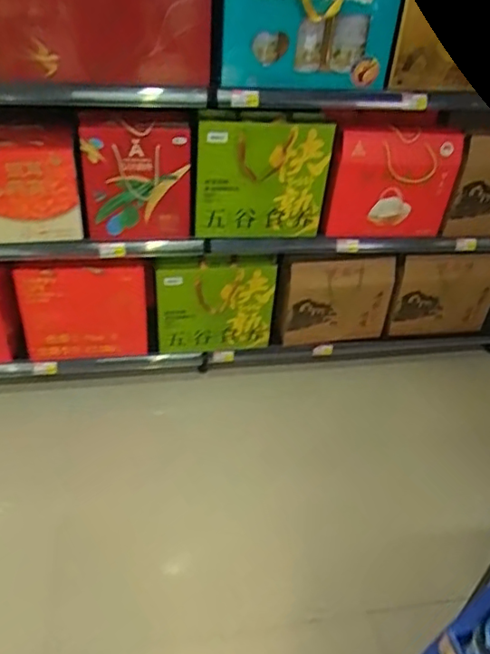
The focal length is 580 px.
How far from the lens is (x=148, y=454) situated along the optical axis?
84.92 inches

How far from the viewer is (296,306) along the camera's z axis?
6.597 ft

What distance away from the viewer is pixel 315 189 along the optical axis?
1756mm

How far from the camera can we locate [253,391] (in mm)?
2139

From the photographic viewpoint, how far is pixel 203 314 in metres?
1.989

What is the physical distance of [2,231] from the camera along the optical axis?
1.689 metres

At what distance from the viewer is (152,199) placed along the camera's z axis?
1.703 metres

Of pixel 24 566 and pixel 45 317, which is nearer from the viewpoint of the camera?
pixel 45 317

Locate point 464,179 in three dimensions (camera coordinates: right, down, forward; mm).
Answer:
(682, -458, 1789)

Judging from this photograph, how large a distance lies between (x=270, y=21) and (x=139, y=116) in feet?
1.390

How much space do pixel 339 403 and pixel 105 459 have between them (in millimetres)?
902

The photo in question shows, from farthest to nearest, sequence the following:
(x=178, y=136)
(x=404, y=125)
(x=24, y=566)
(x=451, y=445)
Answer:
(x=24, y=566)
(x=451, y=445)
(x=404, y=125)
(x=178, y=136)

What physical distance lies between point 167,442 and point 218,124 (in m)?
1.140

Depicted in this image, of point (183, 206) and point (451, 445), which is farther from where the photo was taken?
point (451, 445)

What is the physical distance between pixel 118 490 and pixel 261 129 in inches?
55.57

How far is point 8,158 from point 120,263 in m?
0.427

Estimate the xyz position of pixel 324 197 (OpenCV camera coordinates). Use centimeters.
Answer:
(24.6, -39.8, 177.9)

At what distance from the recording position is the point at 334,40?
1.513 m

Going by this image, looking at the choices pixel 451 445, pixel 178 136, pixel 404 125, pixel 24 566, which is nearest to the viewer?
pixel 178 136

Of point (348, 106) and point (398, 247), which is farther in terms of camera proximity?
point (398, 247)

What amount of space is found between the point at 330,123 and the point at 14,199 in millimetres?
935

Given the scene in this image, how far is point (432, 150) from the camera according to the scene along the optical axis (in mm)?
1722

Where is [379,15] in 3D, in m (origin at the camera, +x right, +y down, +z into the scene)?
(0.347, -0.804, 1.485)
